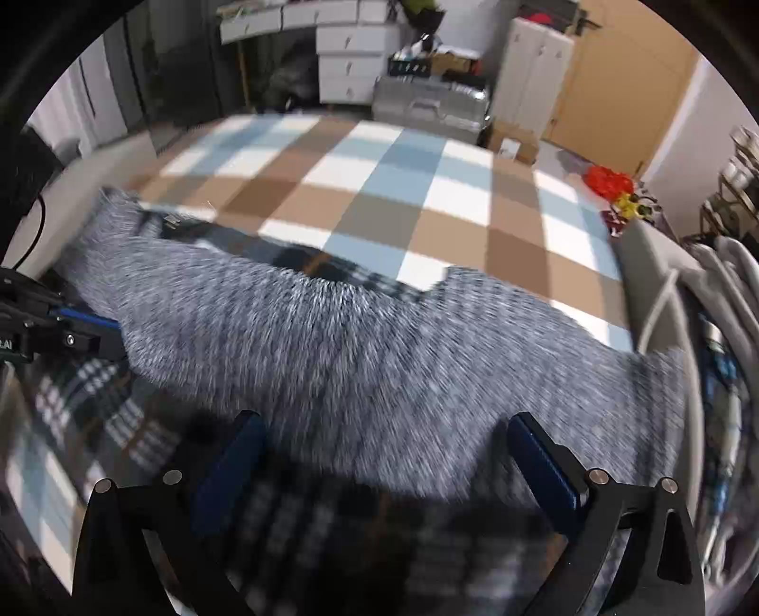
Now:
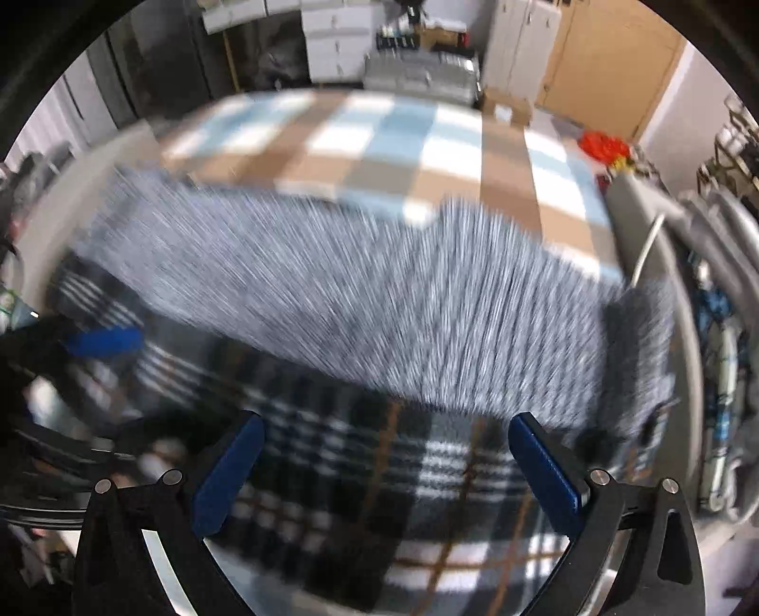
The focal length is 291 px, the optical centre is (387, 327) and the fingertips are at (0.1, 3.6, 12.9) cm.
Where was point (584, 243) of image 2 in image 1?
[593, 298]
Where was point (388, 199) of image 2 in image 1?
[387, 242]
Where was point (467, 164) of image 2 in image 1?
[474, 207]
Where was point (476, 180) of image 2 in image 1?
[483, 224]
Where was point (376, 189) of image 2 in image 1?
[376, 229]
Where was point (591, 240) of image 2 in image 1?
[601, 295]
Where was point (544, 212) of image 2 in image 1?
[552, 261]
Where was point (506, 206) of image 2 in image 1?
[512, 253]
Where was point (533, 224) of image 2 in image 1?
[540, 275]
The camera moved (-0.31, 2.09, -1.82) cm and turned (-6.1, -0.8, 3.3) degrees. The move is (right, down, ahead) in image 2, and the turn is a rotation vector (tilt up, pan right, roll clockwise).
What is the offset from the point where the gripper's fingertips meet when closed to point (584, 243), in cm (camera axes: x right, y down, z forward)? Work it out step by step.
In image 1: (593, 298)
Lens distortion: too large to triangulate
Depth ≈ 23.0 cm
Right of the camera ≈ 19.5 cm
Down from the camera ≈ -8.3 cm
Offset = (right, down, depth) − fingertips = (19.5, -8.3, 23.0) − (0.1, 3.6, 12.9) = (19.4, -11.9, 10.1) cm
Would the fingertips close on that exact spot? no
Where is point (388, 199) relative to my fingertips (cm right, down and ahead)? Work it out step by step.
In image 1: (387, 242)
Lens distortion: too large to triangulate
Depth ≈ 23.2 cm
Right of the camera ≈ 0.1 cm
Down from the camera ≈ -11.0 cm
Offset = (right, down, depth) − fingertips = (0.1, -11.0, 23.2) − (0.1, 3.6, 12.9) = (0.0, -14.6, 10.3) cm
Would the fingertips close on that exact spot? no
